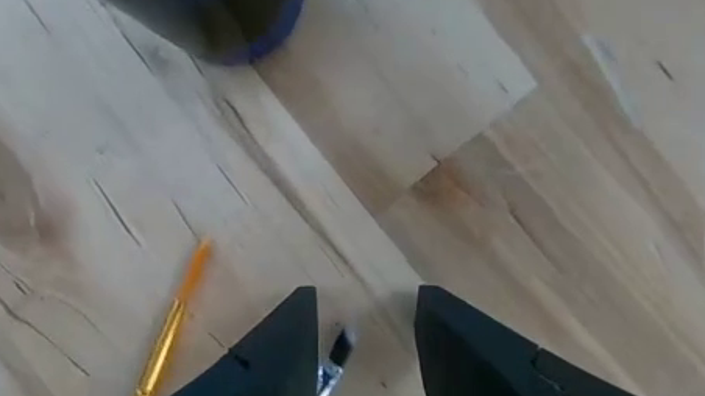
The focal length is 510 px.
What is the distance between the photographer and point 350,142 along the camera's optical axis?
10.7 cm

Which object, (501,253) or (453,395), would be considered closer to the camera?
(453,395)

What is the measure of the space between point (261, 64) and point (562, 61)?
6.1 centimetres

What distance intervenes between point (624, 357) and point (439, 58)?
0.072 metres

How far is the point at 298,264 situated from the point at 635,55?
8.0 centimetres

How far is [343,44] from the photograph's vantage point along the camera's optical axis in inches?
4.20

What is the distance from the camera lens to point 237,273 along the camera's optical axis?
110 mm

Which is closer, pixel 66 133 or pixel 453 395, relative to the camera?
pixel 453 395

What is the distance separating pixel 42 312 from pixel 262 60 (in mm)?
78

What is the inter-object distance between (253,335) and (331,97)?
0.053m

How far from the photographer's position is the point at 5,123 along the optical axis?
0.113 m

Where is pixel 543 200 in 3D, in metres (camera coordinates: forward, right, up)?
(0.105, 0.039, -0.001)

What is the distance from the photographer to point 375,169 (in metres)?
0.107

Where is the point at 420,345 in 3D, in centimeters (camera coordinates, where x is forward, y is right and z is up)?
(10.0, 1.3, -2.9)

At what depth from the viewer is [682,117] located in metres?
0.103

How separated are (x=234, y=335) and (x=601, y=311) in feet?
0.256

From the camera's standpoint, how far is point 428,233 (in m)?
0.107

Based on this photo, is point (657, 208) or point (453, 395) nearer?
point (453, 395)

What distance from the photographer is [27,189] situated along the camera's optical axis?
113mm

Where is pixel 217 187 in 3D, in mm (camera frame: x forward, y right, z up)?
(110, -30, 2)

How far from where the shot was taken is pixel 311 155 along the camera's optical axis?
0.354 feet
